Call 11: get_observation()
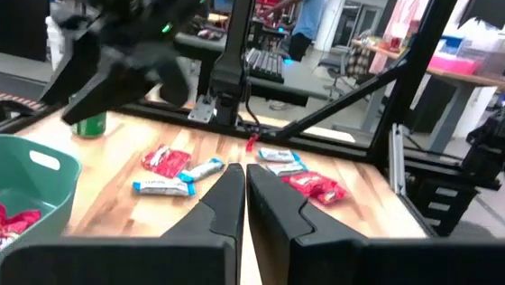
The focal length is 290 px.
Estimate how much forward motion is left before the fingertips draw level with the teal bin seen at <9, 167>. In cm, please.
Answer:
23.4 cm
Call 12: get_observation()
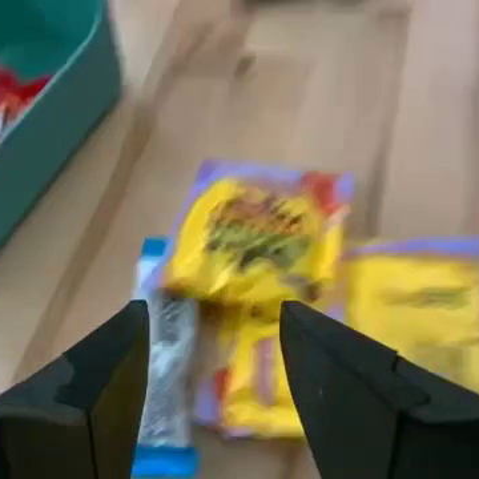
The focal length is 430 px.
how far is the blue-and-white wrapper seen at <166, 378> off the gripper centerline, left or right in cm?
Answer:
left: 1.4 cm
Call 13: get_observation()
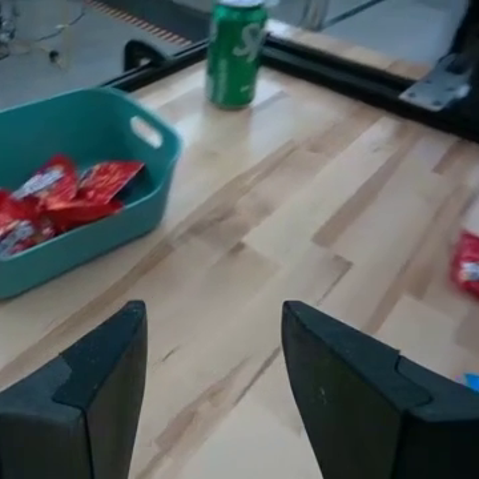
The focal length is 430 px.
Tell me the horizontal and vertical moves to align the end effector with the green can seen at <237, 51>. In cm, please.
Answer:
right: 5.7 cm, up: 9.4 cm
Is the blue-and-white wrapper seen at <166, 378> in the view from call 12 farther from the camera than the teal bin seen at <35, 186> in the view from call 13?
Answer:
no
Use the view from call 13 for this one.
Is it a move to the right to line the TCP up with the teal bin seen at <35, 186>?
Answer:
no
